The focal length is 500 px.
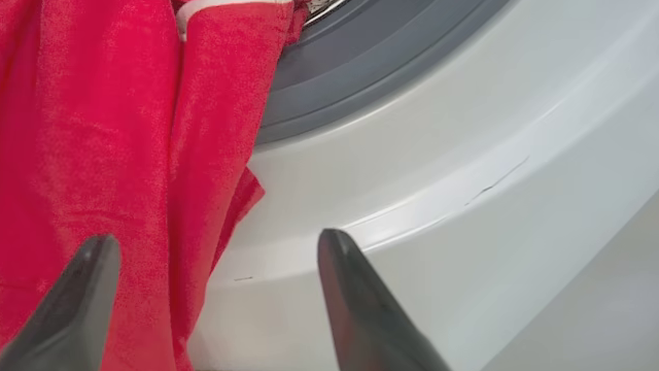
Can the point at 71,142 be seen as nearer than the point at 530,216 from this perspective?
Yes

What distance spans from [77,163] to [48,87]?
2.7 centimetres

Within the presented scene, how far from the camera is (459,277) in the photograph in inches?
12.19

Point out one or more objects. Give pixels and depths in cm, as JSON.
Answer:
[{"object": "washing machine", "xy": [501, 109], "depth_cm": 25.4}]

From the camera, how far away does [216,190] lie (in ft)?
0.590

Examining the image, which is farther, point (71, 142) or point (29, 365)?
point (71, 142)

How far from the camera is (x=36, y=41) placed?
0.532 ft

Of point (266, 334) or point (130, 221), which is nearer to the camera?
point (130, 221)

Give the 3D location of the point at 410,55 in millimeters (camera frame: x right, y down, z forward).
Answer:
(33, -54, 222)

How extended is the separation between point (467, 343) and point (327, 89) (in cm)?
22.9

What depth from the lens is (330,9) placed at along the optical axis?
0.256m

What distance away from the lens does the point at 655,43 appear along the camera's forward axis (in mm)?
242

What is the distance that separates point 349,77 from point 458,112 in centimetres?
5.9

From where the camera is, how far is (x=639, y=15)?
240 mm

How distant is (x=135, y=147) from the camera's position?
0.166m

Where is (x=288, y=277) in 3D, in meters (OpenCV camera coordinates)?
(-0.022, 0.050, 0.270)

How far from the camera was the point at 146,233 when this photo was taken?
17.1 centimetres

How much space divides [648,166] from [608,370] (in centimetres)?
45.9
